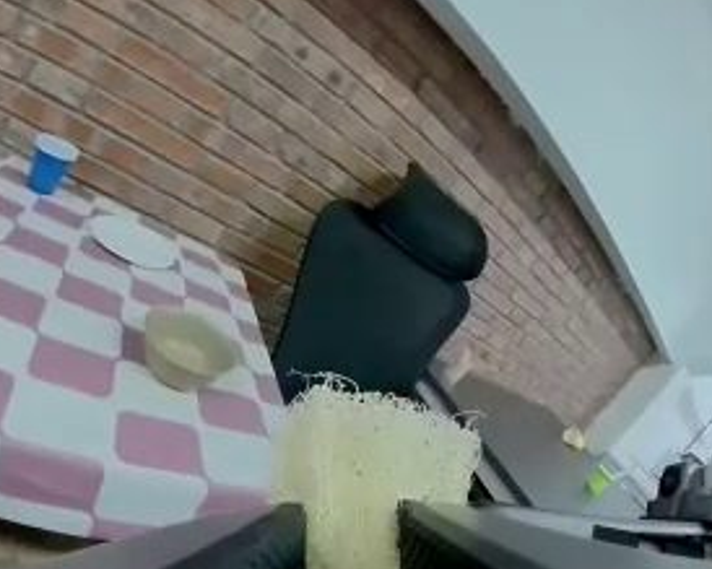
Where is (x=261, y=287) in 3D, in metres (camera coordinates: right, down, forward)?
(-0.235, 0.005, 0.961)

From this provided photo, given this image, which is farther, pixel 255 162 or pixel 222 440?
pixel 255 162

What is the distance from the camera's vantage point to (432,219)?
900 millimetres

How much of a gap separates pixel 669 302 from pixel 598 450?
1.21m

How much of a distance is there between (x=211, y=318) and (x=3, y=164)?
48.7 cm

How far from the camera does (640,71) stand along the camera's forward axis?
936 mm

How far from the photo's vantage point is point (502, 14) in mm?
722

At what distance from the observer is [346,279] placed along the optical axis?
0.86 meters

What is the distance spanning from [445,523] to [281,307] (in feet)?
3.13

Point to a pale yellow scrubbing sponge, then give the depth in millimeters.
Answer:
(349, 510), 101 millimeters

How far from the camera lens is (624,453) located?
2.35m

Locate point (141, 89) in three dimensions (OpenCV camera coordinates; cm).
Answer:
(-40.6, -37.9, 66.6)

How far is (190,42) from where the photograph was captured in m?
0.66

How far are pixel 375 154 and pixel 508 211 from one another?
49.4 cm

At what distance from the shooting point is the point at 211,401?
17.17 inches

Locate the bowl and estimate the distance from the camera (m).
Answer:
(185,346), 0.463 m

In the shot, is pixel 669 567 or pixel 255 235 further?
pixel 255 235

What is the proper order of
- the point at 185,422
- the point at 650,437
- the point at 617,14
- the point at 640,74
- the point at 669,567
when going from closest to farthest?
the point at 669,567 < the point at 185,422 < the point at 617,14 < the point at 640,74 < the point at 650,437

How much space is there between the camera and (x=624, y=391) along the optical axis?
2.34 m
